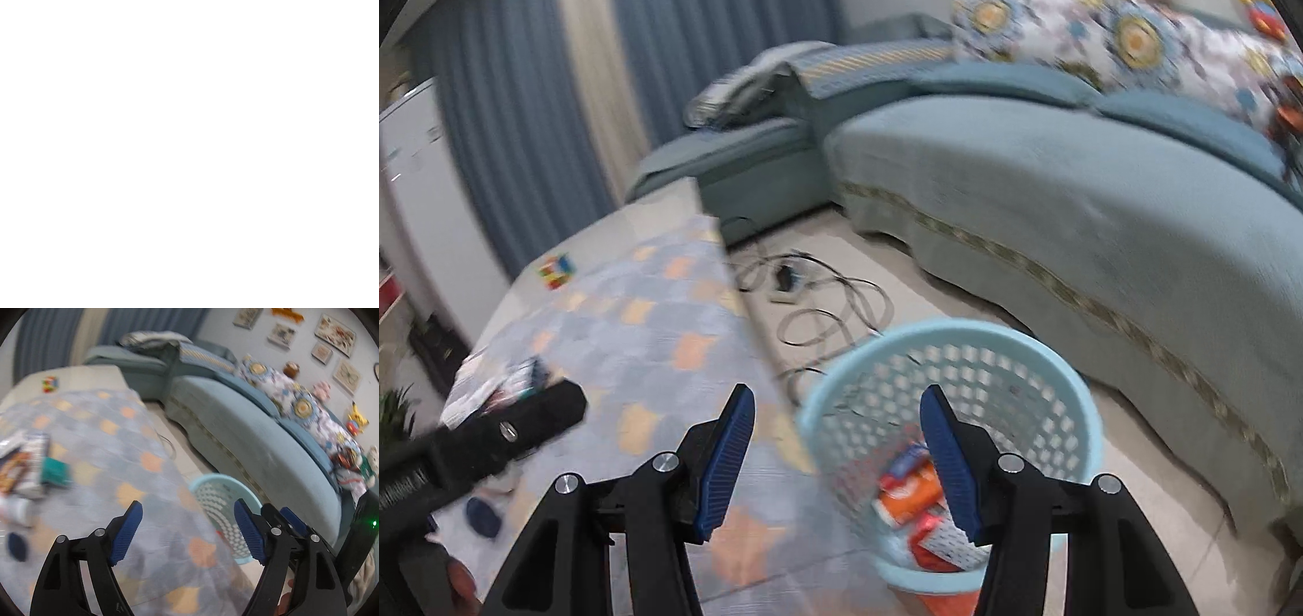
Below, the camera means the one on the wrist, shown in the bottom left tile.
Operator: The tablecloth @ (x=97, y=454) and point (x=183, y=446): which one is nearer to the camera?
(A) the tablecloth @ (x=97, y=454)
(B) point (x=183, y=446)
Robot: A
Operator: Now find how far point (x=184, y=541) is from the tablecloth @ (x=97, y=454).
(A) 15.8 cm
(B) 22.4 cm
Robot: B
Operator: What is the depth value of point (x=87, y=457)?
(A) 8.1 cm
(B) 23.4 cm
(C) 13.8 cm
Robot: B
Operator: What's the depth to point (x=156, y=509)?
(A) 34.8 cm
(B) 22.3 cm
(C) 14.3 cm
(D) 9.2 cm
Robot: B
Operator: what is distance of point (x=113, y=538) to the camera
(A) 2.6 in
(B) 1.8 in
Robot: A
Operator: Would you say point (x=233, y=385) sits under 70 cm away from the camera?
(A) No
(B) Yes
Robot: A
